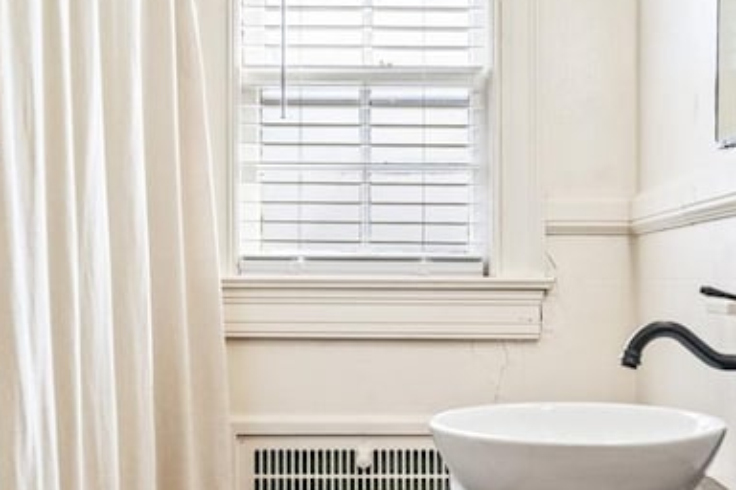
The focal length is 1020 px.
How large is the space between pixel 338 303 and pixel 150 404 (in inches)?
21.6

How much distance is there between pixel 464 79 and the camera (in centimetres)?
250

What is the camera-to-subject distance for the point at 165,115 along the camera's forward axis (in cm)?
218

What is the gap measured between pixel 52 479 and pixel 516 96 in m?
1.38

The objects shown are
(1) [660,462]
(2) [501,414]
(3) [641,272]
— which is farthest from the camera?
(3) [641,272]

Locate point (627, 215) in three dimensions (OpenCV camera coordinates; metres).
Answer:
(0.61, -0.07, 2.38)

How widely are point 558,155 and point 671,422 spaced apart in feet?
3.32

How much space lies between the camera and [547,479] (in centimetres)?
122

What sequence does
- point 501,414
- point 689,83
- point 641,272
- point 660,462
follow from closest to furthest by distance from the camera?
1. point 660,462
2. point 501,414
3. point 689,83
4. point 641,272

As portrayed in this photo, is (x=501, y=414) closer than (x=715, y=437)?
No

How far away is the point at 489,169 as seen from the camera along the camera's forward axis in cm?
245

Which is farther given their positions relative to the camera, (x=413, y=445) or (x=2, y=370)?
(x=413, y=445)

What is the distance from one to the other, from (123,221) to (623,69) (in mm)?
1213

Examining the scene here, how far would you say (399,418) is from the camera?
93.2 inches

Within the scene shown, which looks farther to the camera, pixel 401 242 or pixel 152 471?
pixel 401 242

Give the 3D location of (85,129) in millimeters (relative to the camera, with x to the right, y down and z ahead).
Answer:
(-479, -196, 1769)

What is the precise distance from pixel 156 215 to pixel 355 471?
75 centimetres

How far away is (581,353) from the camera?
2388 mm

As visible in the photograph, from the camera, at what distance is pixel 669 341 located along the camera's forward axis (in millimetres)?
2078

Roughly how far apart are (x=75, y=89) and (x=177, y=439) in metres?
0.77

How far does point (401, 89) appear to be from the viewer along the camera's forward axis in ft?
8.22

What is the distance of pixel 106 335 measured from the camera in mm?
1819

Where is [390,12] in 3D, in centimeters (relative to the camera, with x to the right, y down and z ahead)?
(5, -56, 249)
